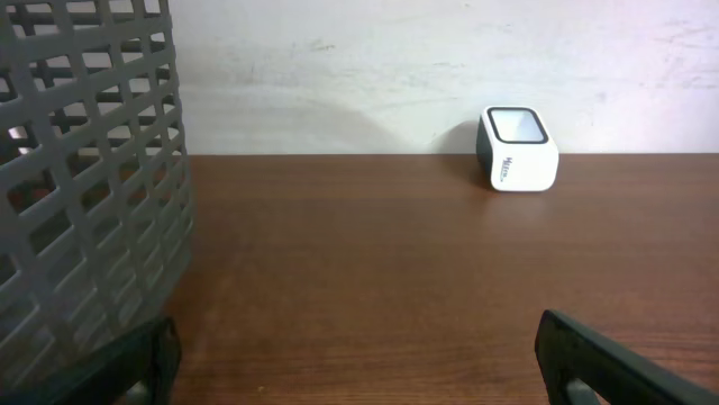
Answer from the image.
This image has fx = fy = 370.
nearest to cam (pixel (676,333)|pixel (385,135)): Pixel (676,333)
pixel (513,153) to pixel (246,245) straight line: 36 cm
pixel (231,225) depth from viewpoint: 44 cm
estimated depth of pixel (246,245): 41 cm
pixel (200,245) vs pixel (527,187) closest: Pixel (200,245)
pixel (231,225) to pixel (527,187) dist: 40 cm
